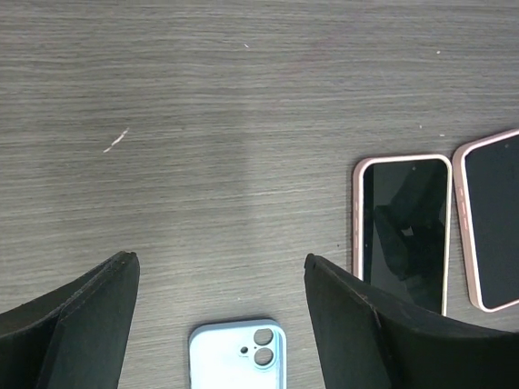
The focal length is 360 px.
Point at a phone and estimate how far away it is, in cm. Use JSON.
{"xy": [237, 358], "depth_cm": 28.3}
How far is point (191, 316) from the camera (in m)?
0.273
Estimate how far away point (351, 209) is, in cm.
28.4
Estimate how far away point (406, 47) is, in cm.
27.1
